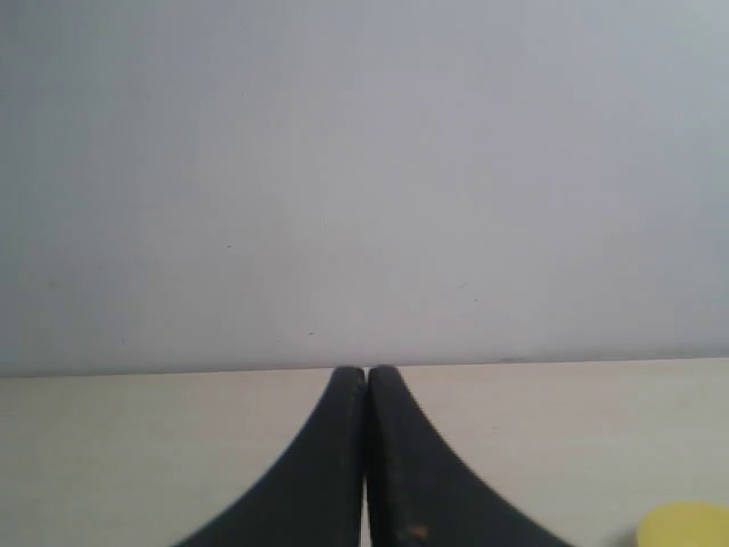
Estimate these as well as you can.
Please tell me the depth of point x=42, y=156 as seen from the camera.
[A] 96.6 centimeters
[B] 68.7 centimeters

[B]

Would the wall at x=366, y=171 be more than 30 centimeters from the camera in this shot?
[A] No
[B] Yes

[B]

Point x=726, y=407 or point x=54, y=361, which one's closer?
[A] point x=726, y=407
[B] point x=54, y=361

[A]

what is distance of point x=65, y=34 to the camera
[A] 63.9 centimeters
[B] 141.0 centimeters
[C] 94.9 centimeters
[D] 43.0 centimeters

[A]

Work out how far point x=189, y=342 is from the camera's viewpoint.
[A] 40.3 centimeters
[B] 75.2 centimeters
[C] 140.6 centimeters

[B]

